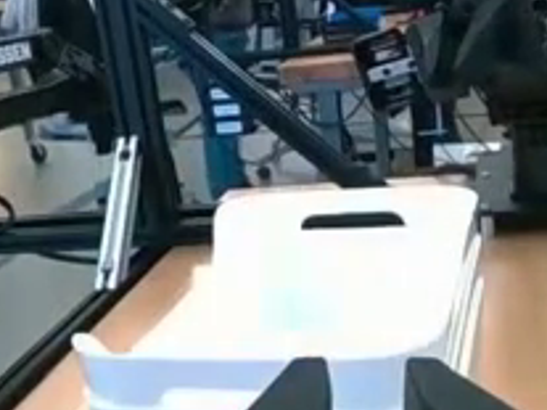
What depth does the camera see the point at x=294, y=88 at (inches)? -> The depth is 84 inches.
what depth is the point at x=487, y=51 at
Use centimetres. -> About 60 centimetres.
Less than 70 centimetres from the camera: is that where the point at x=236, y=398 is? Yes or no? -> yes
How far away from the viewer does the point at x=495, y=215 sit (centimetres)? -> It's roughly 74 centimetres from the lens.
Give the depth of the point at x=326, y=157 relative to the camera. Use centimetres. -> I'd estimate 79 centimetres.
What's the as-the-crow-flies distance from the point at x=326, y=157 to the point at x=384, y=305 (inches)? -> ~14 inches
